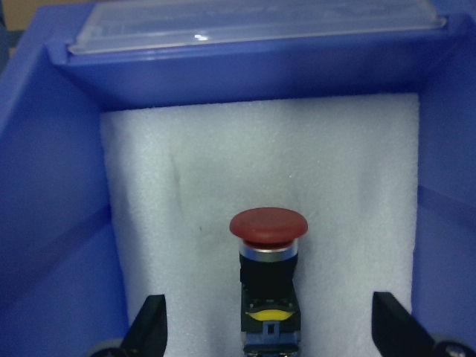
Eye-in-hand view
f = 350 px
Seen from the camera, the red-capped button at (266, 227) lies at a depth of 6.7 inches.
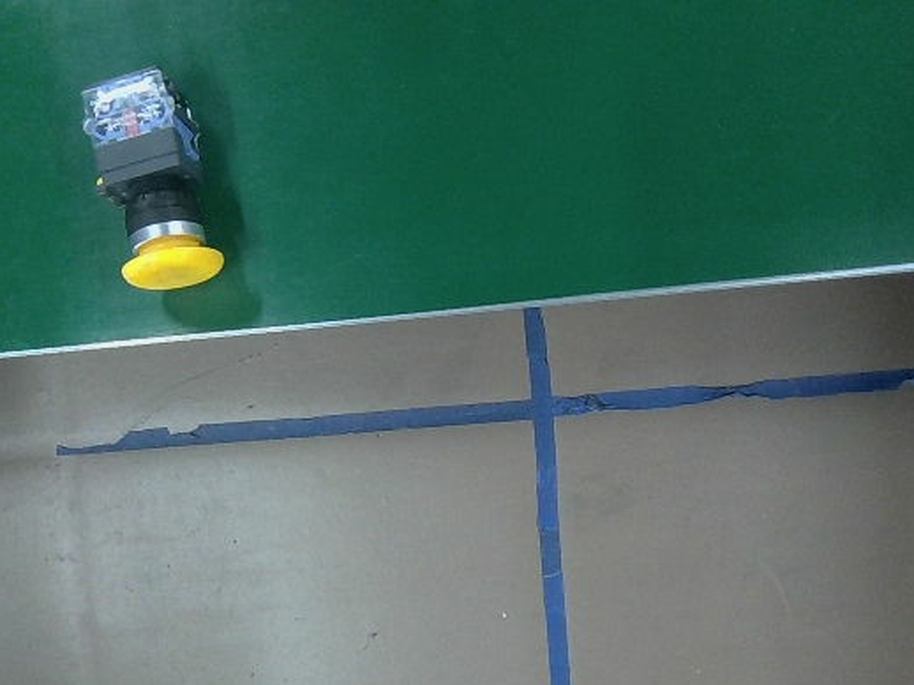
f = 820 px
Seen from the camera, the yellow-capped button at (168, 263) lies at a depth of 12.3 inches.
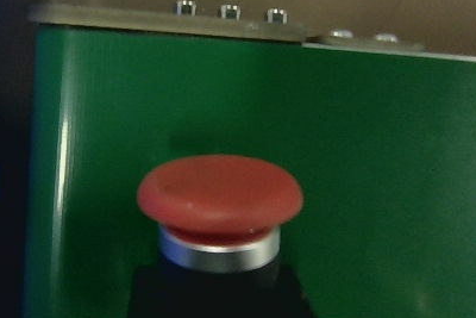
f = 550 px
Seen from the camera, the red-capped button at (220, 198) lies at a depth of 5.2 inches.
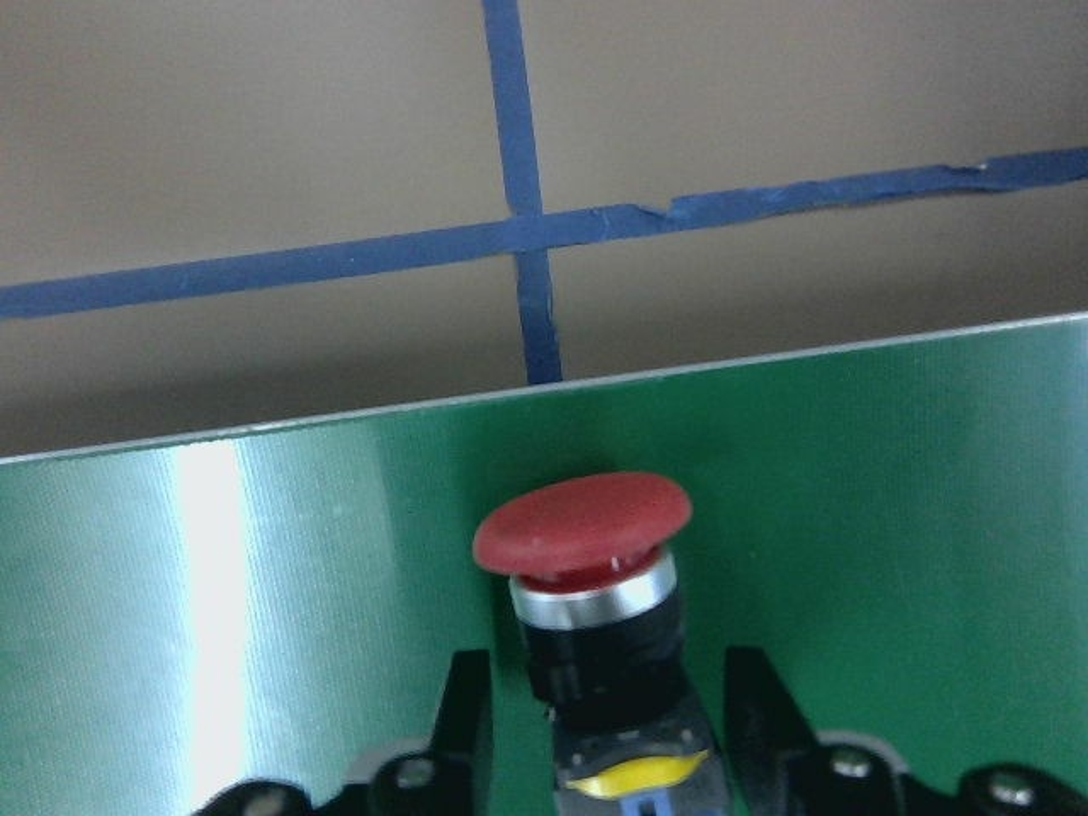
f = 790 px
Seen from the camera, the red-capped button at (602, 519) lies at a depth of 5.6 inches.
